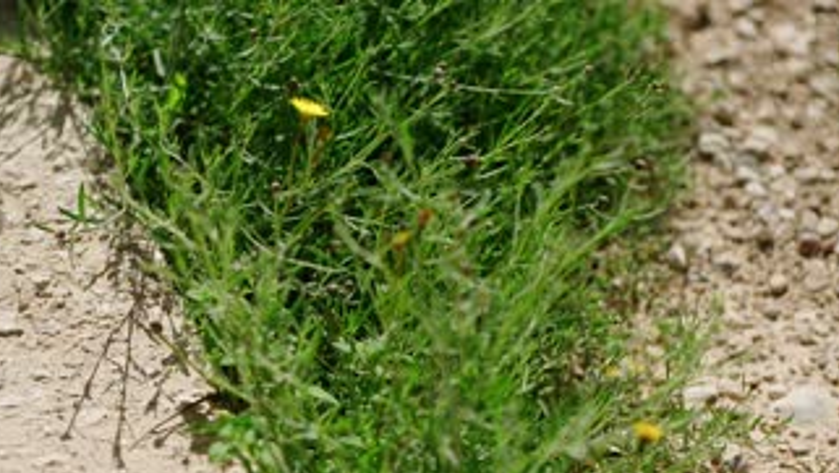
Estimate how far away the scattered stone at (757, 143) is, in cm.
392.4
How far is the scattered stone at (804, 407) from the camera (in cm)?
330.5
